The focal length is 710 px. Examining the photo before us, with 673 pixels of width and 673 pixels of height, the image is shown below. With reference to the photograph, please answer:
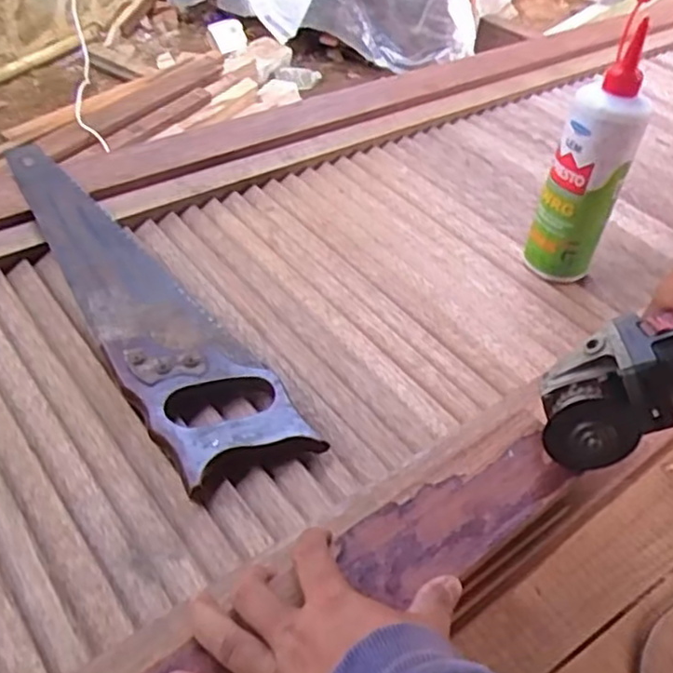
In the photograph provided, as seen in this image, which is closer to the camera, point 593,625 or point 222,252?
point 222,252

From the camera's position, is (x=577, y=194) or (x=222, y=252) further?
(x=222, y=252)

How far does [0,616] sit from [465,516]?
0.289m

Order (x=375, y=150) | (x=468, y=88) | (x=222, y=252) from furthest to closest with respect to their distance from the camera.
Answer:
(x=468, y=88) > (x=375, y=150) > (x=222, y=252)

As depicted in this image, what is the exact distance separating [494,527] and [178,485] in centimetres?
21.9

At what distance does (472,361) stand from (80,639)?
0.368 m

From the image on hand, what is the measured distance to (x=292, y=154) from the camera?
0.803 meters

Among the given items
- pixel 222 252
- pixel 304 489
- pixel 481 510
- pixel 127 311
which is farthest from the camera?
pixel 222 252

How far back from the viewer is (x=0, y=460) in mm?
507

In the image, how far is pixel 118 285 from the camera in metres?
0.623

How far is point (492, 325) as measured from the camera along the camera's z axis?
0.653 metres

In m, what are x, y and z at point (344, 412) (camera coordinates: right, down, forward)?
(0.007, 0.061, 0.566)

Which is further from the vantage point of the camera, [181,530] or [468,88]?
[468,88]

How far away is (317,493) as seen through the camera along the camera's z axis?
508mm

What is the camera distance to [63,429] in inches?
20.75

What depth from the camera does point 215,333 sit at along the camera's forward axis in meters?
0.589

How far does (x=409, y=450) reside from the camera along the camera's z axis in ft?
1.787

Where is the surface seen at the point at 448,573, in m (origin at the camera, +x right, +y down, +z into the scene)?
(0.066, 0.139, 0.420)

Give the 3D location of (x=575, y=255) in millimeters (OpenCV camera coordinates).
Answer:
(228, -77, 674)

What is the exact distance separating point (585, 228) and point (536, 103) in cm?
38.4

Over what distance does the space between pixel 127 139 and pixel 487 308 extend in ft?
6.921

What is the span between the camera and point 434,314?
653 mm

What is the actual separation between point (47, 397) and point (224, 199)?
0.295 meters
